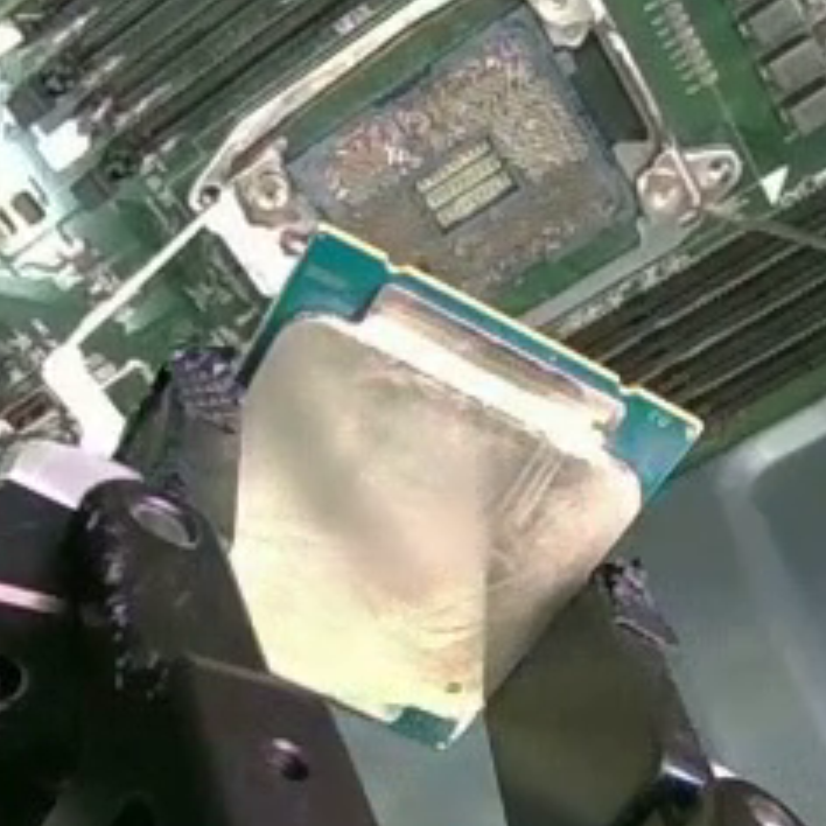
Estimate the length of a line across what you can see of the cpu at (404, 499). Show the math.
Actual size ≈ 4.0 cm
Endpoints: (240, 414), (575, 589)
Size in the image = √((575 − 240)² + (589 − 414)²) = 378 px
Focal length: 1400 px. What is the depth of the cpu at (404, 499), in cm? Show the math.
Depth = focal length × actual size / size in the image = 1400 × 4.0 / 378 = 14.8 cm
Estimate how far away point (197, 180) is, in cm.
30.0
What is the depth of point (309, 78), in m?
0.286
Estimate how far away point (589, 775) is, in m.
0.133
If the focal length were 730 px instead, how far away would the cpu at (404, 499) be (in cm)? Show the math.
Depth = focal length × actual size / size in the image = 730 × 4.0 / 378 = 7.7 cm
